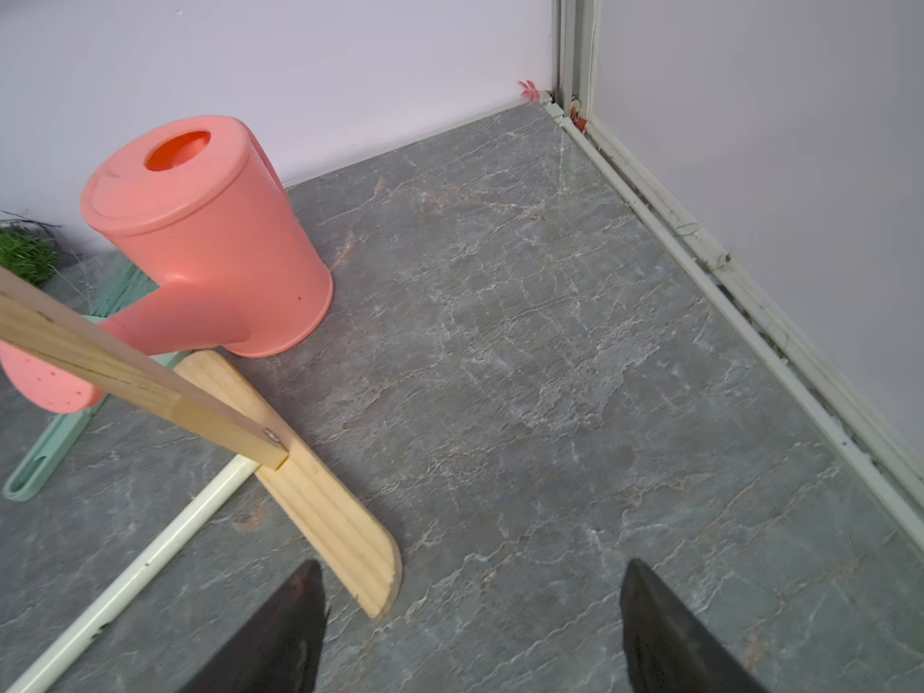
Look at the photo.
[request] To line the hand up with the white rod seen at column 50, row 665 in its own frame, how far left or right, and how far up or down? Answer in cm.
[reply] left 21.8 cm, then down 14.1 cm
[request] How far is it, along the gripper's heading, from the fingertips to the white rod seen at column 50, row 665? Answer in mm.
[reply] 57 mm
